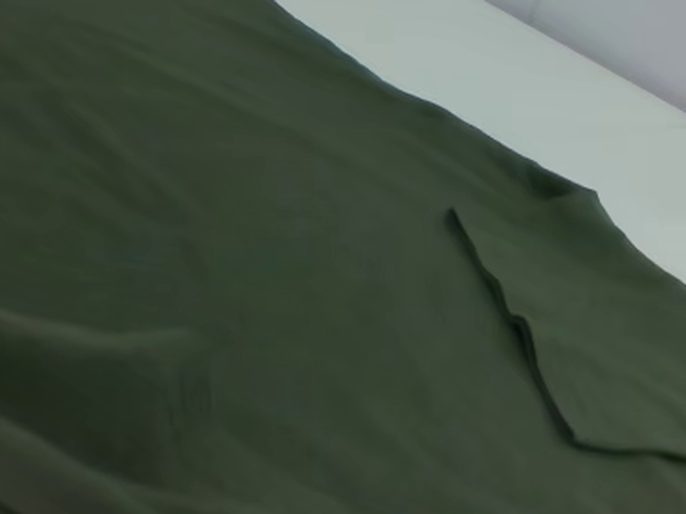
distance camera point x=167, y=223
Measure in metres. 0.454 m
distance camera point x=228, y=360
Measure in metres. 0.381 m
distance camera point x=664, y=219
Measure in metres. 0.675 m
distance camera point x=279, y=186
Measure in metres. 0.521 m
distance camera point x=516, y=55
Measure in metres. 0.903 m
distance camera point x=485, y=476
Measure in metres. 0.376 m
